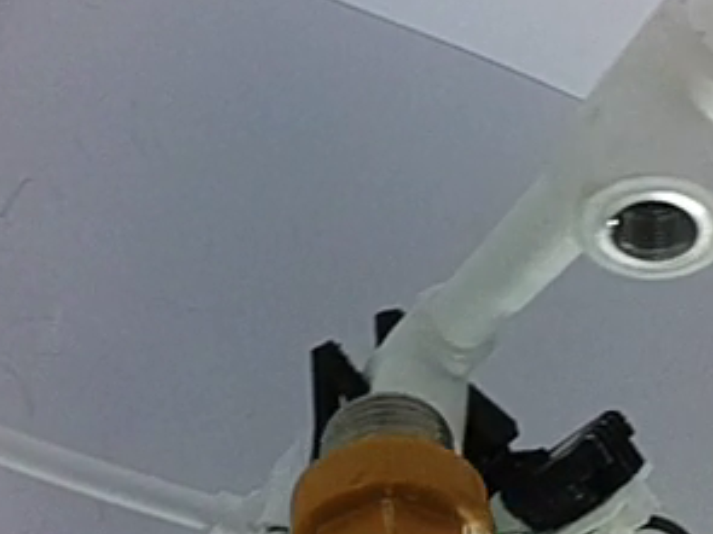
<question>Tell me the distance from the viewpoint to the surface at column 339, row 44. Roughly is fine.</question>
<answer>Around 0.82 metres.</answer>
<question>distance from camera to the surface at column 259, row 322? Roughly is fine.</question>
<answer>Around 0.75 metres.</answer>
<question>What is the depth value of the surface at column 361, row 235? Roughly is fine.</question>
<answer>Around 0.79 metres.</answer>
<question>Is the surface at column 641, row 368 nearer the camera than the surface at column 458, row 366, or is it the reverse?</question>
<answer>The surface at column 458, row 366.</answer>
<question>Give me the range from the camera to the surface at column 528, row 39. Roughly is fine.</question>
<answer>Around 0.80 metres.</answer>
